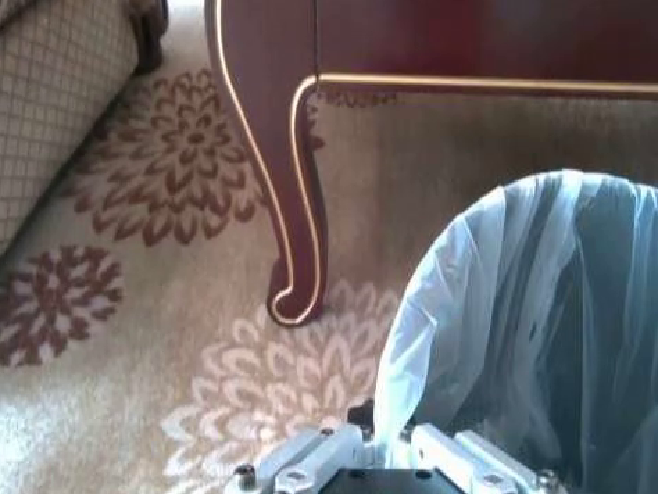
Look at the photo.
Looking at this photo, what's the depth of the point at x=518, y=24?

~19.2 in

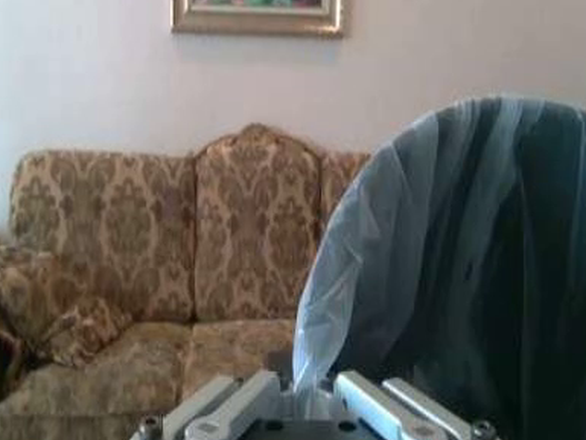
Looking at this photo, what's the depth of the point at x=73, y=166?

~77.7 in

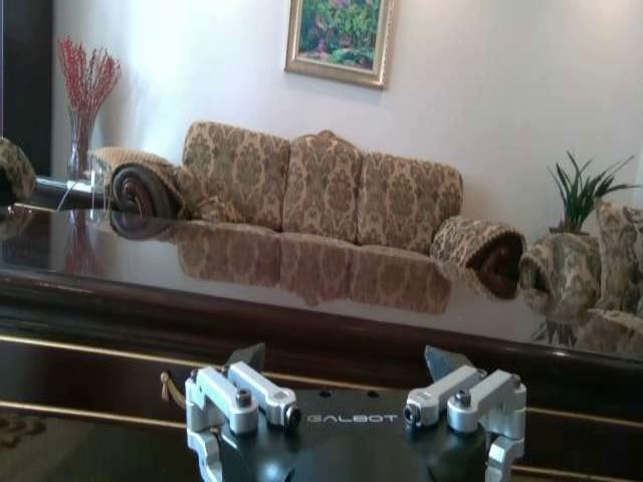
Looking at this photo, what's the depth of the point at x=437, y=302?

~30.5 in

